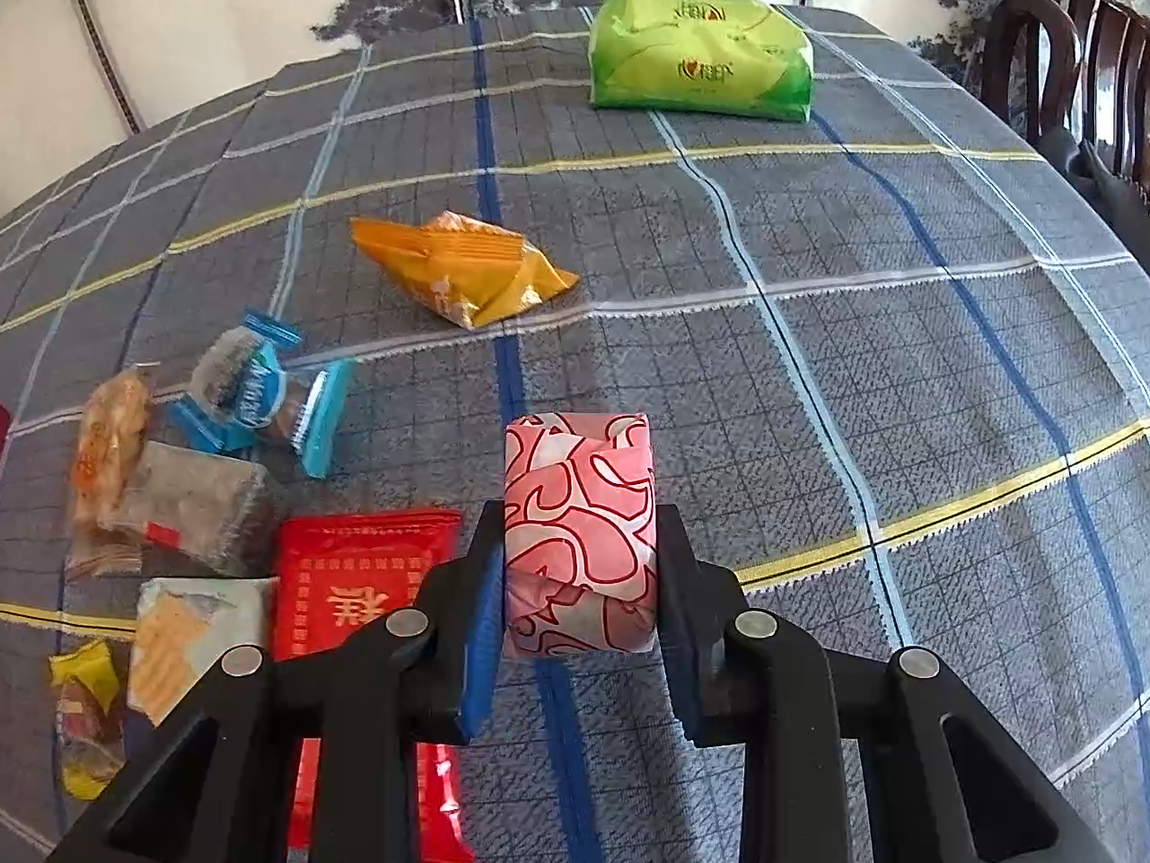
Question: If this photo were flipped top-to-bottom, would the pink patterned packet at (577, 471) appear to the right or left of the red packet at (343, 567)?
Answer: right

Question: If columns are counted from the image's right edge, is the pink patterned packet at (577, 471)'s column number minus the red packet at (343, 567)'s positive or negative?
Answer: negative

